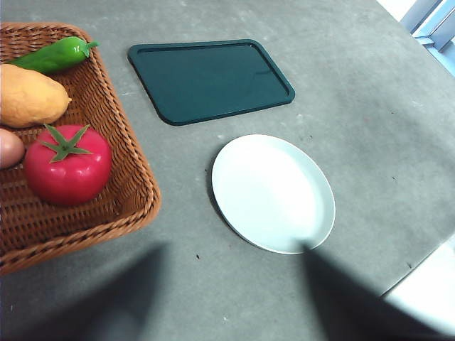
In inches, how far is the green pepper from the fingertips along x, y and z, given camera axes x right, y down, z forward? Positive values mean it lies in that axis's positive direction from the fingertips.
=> (-7.7, -6.6, 10.2)
